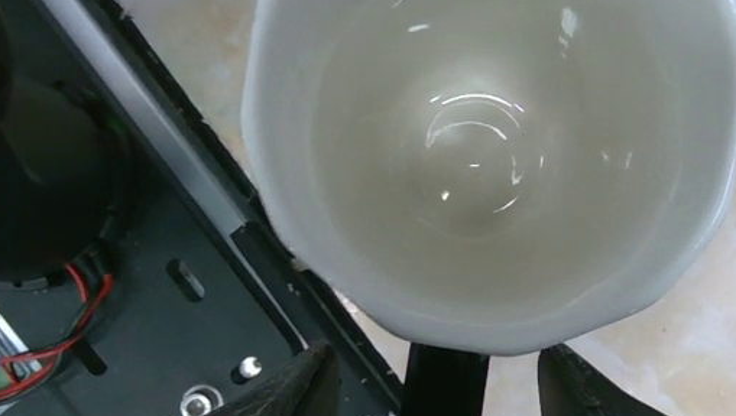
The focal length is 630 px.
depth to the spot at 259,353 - 21.0 cm
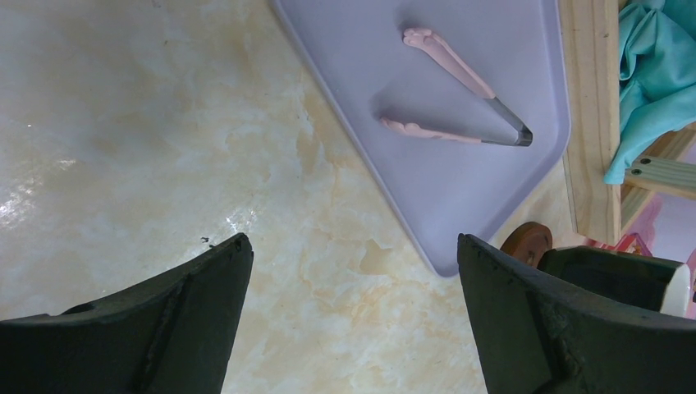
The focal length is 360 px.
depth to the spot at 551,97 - 35.2 cm
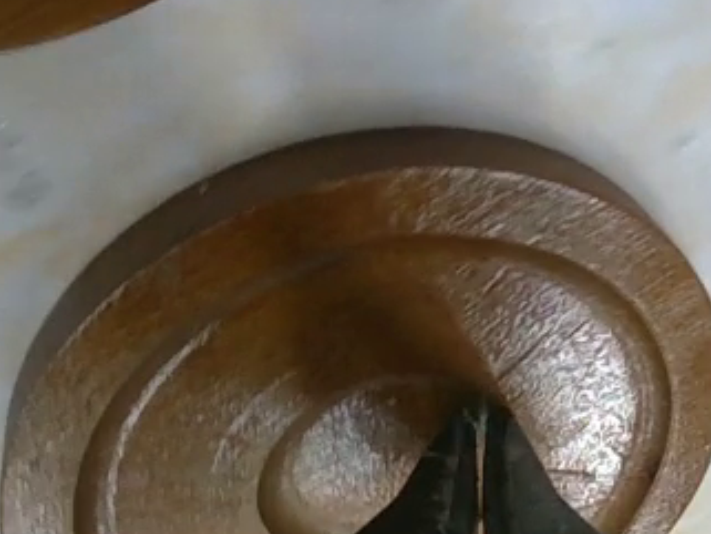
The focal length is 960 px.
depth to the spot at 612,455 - 15.0 cm
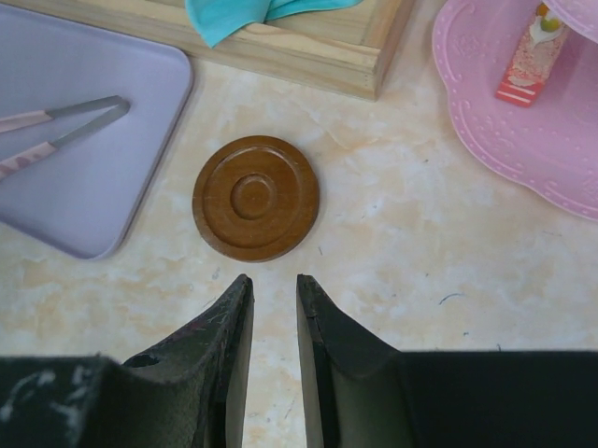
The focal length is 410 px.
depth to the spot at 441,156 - 32.5 cm
